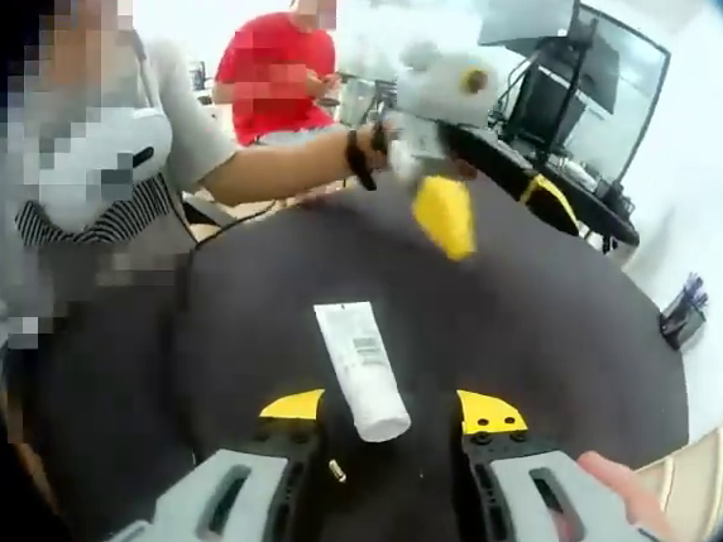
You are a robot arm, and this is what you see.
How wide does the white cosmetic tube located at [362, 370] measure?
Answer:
I'd estimate 3.3 centimeters.
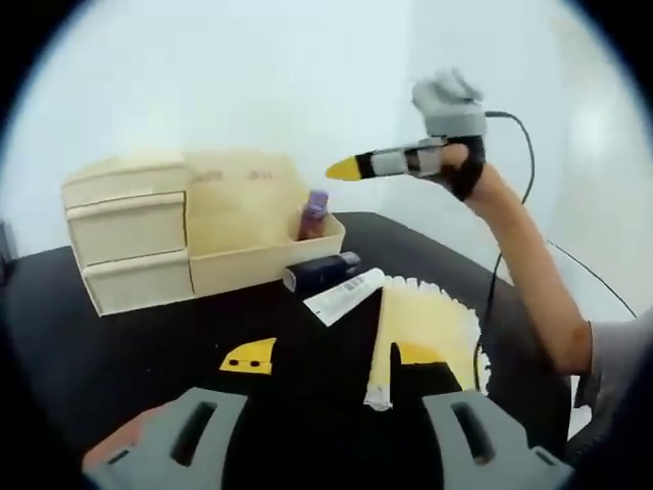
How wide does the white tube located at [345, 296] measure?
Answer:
I'd estimate 3.4 centimeters.
